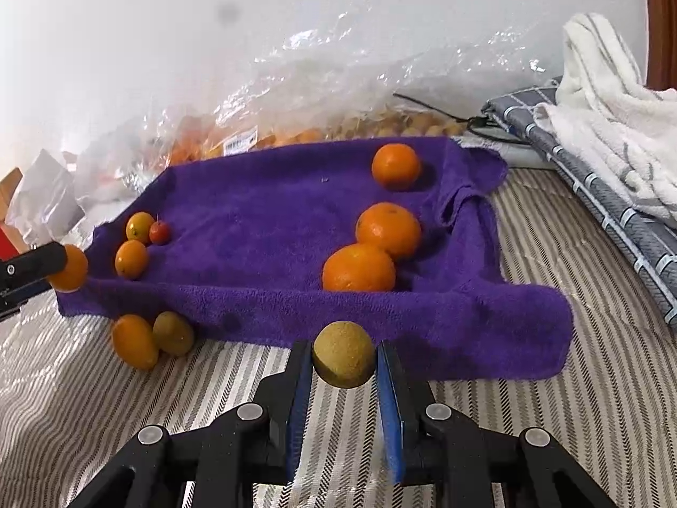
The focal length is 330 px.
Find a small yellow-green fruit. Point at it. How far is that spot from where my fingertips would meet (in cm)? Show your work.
Where the fingertips would meet: pixel (347, 356), depth ~ 12.9 cm
Small yellow-green fruit: pixel (343, 354), depth ~ 11.1 cm
Ahead = object depth - fingertip depth = 11.1 - 12.9 = -1.8 cm
Right of the fingertips ~ -0.2 cm
Down from the fingertips ~ -0.6 cm
Straight-line distance = sqrt(ahead**2 + right**2 + down**2) = sqrt((-1.8)**2 + (-0.2)**2 + (-0.6)**2) = 1.9 cm
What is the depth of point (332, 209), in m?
0.271
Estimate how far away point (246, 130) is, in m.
0.398
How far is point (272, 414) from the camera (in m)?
0.079
